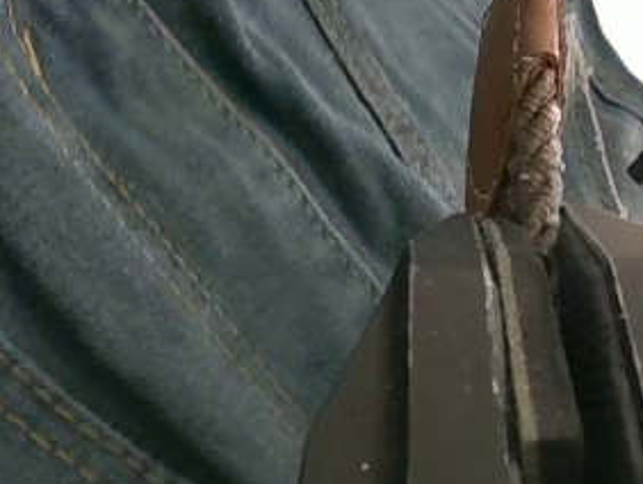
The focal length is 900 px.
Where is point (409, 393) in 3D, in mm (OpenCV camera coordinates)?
(6, 11, 62)

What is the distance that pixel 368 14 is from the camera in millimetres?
286

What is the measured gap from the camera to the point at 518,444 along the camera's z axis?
6.1cm

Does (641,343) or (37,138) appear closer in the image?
(641,343)

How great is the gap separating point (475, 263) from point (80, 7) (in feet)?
0.533

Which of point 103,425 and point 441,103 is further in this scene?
point 441,103

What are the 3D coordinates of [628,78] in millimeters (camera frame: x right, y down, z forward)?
(133, -71, 377)

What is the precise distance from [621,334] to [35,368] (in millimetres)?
131

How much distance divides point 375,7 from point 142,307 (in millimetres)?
144

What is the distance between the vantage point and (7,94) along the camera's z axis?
0.190m

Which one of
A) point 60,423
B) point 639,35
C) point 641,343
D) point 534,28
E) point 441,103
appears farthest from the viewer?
point 639,35

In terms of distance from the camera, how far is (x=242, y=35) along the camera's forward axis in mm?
230

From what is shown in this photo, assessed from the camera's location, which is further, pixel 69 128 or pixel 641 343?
pixel 69 128

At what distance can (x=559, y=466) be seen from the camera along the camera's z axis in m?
0.061

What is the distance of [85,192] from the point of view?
0.191 meters

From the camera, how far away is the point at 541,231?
87 mm

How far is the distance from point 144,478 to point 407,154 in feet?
0.428

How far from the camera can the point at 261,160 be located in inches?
8.83

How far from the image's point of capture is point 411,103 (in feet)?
0.922

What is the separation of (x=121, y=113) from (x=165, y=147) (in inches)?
0.46

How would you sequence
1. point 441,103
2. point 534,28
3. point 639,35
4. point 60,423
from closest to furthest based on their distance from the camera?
point 534,28 → point 60,423 → point 441,103 → point 639,35

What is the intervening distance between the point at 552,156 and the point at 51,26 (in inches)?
5.68

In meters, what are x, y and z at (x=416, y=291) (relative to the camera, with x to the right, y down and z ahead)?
(0.007, 0.004, 0.070)
